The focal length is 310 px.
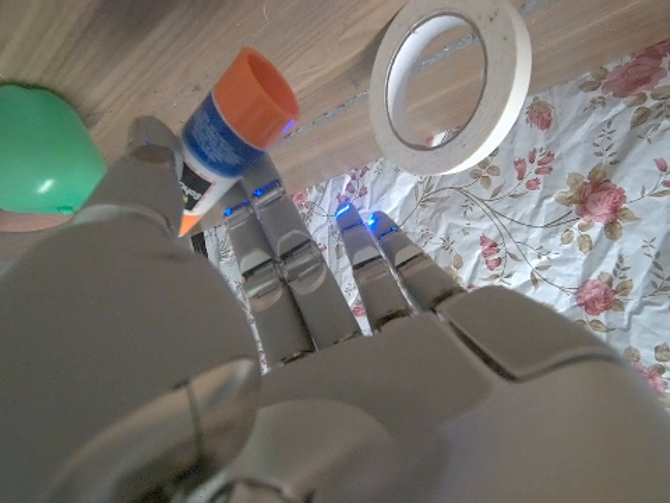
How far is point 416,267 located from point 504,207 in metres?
0.458

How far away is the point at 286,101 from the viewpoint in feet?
0.383

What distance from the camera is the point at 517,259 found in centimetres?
49.8

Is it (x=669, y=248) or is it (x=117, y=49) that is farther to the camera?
(x=669, y=248)

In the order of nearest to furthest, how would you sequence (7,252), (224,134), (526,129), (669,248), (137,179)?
(137,179)
(224,134)
(669,248)
(526,129)
(7,252)

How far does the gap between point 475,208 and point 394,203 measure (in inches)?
5.84

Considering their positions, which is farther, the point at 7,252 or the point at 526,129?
the point at 7,252

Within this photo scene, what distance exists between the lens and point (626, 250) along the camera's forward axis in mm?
425

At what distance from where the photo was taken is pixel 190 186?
0.383 ft

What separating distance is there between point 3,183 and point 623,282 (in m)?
0.650

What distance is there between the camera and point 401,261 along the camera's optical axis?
0.406 feet

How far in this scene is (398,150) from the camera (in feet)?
0.808

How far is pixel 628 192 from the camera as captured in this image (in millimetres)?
418

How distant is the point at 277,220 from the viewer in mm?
125

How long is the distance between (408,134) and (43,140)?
0.247 metres

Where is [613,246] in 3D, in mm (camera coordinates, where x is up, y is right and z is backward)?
(6, 387, -431)

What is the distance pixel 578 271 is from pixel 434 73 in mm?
347

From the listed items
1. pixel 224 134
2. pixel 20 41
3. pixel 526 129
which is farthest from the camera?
pixel 526 129

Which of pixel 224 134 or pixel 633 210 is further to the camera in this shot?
pixel 633 210

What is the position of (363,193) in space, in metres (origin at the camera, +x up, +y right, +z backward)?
(0.108, 0.059, -0.637)

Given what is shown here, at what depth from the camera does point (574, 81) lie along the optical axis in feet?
1.488

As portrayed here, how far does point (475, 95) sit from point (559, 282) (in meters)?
0.286

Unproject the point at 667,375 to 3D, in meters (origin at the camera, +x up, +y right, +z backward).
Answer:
(-0.151, 0.441, -0.408)
